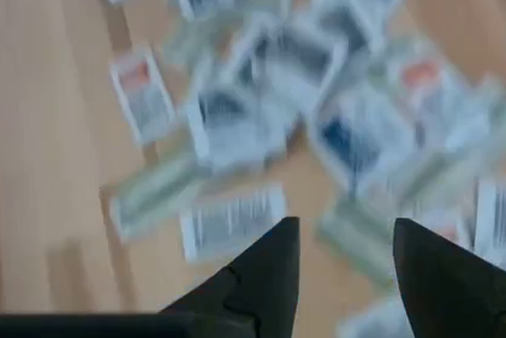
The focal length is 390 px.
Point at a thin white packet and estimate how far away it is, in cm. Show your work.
Position in the image: (228, 223)
Edges: (182, 241), (285, 210)
Span in pixels = √((285 − 182)² + (241 − 210)²) = 108 px
Actual span ≈ 6.2 cm
Depth = focal length × actual span ÷ span in pixels = 390 × 6.2 ÷ 108 = 22.4 cm
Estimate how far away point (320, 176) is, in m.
0.219
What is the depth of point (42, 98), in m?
0.261
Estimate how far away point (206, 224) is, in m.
0.223
